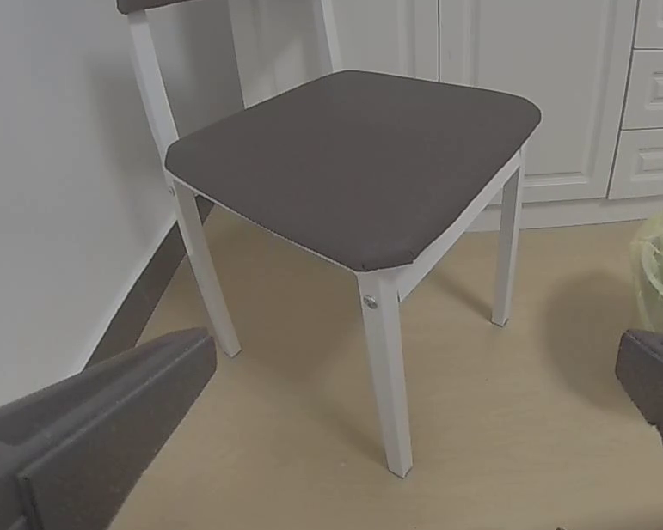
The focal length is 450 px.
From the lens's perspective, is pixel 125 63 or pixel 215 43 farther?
pixel 215 43

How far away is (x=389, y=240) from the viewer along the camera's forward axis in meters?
0.36

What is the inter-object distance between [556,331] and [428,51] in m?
0.58

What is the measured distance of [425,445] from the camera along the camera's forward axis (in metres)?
0.67

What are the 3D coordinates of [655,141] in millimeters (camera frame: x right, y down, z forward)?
(713, -234, 799)

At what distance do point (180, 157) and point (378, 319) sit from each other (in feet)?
1.01

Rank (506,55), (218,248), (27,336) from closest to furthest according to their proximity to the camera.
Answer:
1. (27,336)
2. (506,55)
3. (218,248)

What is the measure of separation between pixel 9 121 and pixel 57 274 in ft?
0.80

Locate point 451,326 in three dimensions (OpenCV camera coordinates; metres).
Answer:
(0.217, 0.121, 0.835)

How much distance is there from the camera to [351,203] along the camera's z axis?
0.41 m

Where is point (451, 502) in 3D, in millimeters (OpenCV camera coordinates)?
(150, 336, 601)

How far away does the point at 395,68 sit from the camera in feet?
2.55

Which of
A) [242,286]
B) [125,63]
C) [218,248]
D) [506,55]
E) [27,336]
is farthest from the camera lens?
[218,248]

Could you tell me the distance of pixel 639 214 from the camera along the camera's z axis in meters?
0.94

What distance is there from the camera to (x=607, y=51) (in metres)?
0.69

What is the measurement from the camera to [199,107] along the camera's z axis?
3.586 ft

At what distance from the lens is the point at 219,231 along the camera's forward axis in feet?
3.78

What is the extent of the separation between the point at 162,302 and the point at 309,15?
0.67m

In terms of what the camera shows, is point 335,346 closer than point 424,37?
No

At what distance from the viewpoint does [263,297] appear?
96.3 cm

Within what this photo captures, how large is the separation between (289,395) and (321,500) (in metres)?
0.19

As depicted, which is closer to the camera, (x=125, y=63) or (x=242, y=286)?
(x=125, y=63)

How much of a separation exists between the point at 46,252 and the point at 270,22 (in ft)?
1.79
